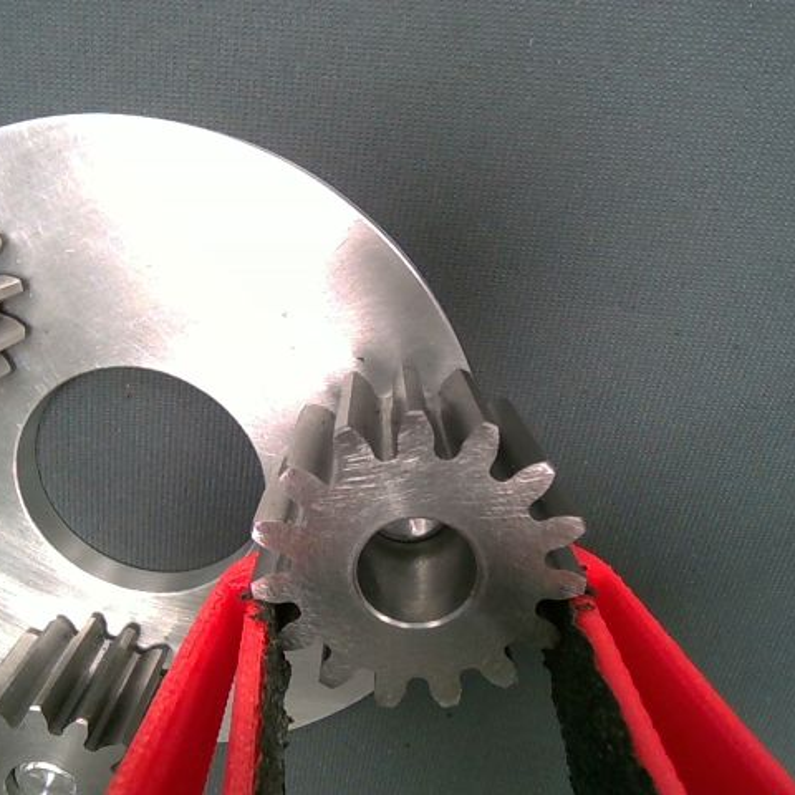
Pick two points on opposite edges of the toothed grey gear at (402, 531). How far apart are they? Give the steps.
True span ~ 4.8 cm
Opposite edges: (317, 406), (507, 685)
Span in pixels = sqrt((507 - 317)**2 + (685 - 406)**2) = 338 px
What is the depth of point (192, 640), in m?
0.074
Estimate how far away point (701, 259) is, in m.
0.116
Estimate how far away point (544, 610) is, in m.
0.080
